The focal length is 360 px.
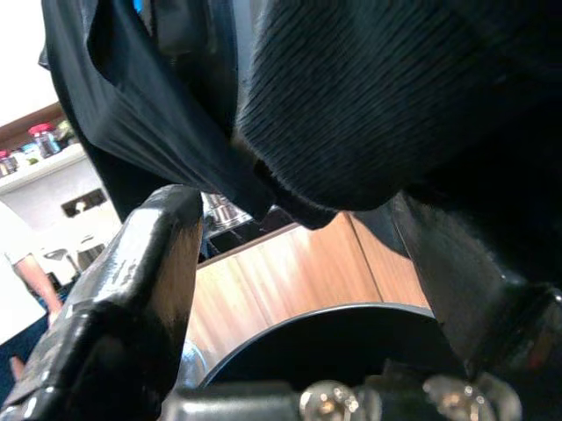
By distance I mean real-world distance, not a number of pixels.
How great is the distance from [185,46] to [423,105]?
0.987 ft

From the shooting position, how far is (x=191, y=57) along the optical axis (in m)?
0.318

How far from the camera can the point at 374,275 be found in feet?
4.366

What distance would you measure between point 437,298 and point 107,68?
331 mm

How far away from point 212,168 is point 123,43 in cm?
12.5

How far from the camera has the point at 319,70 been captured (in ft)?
0.190

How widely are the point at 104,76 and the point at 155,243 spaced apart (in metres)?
0.313

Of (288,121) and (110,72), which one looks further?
(110,72)

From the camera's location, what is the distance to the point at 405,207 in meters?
0.081

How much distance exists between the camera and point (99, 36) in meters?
0.301

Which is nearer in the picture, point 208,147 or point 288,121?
point 288,121

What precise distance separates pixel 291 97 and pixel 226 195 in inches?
9.49

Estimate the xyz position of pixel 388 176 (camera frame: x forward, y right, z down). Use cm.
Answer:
(6.4, 2.0, -0.4)

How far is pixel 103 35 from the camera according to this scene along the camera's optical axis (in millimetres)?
300

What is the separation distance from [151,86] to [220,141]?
73 mm

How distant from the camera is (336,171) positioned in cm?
6.3

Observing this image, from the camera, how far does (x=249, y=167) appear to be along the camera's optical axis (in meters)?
0.302

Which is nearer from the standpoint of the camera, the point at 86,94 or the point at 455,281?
the point at 455,281

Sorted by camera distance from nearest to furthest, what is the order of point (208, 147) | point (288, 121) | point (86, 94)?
point (288, 121) → point (208, 147) → point (86, 94)

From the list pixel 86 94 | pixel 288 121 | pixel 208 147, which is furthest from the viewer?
pixel 86 94

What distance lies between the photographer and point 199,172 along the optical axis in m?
0.300

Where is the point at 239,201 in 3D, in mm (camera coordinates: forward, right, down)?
(297, -33, 0)

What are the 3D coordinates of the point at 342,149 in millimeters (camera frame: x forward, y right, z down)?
(61, 11, -9)
